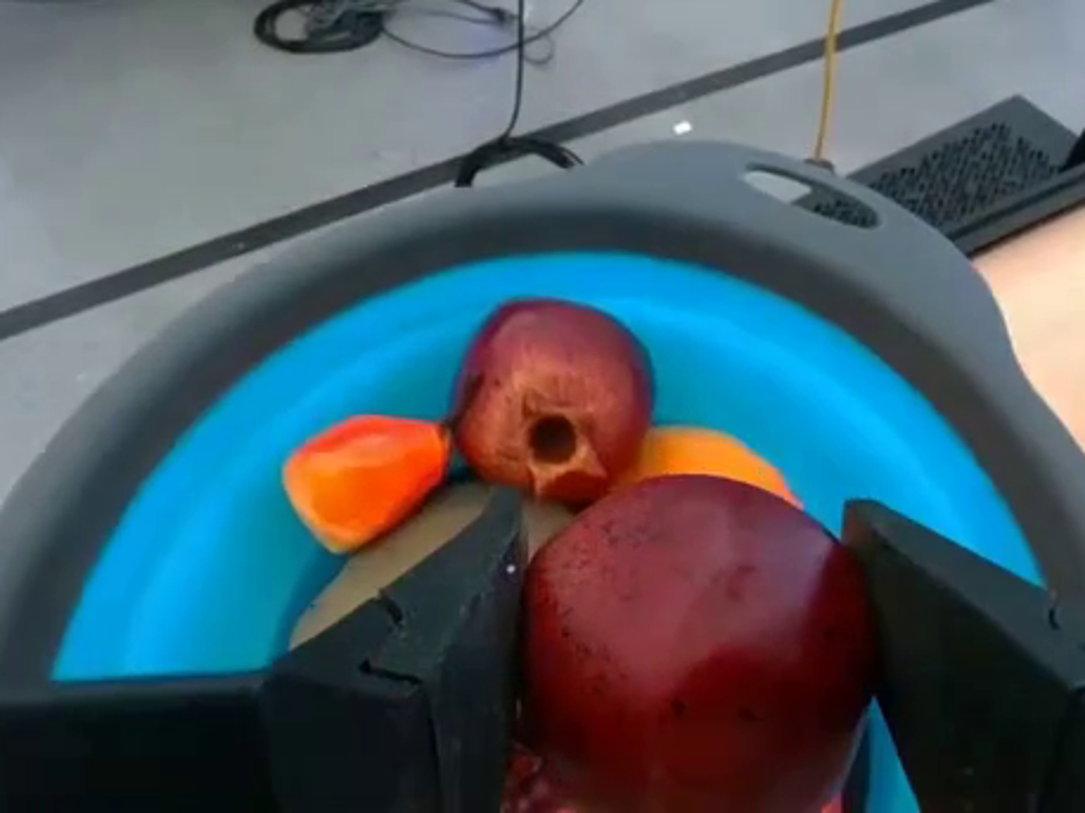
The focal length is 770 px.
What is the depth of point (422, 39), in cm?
196.1
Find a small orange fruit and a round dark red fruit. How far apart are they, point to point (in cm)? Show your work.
Small orange fruit: at (685, 449), depth ~ 18.5 cm
Round dark red fruit: at (700, 657), depth ~ 8.1 cm
Offset across the image ~ 1.6 cm
Depth offset = 18.5 - 8.1 = 10.4 cm
Distance = sqrt(offset across the image**2 + depth offset**2) = sqrt(1.6**2 + 10.4**2) = 10.5 cm
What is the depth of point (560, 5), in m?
2.07
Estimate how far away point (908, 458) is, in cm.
17.3
